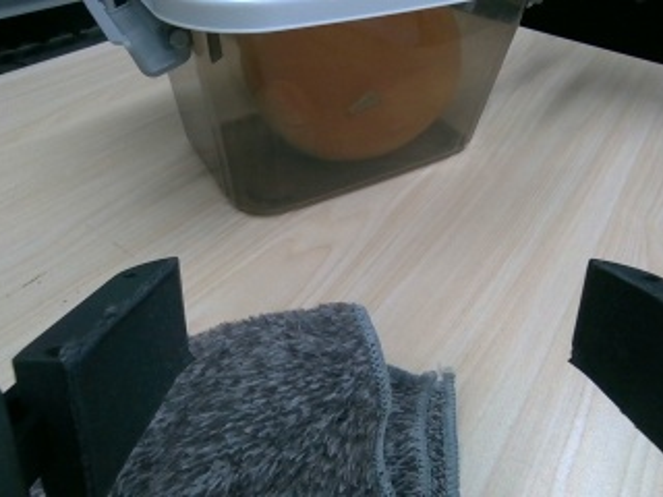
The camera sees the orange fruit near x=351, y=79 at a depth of 24.2 centimeters.
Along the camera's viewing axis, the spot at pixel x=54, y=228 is 27.3 centimeters out.
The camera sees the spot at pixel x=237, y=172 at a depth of 26.1 centimeters.
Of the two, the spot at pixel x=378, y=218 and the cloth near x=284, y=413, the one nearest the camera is the cloth near x=284, y=413.
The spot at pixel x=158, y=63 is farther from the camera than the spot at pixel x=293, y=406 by 6.9 centimeters.
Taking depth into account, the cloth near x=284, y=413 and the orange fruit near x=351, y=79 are 17.7 centimeters apart.
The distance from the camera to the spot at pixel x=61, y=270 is 25.0 centimeters.
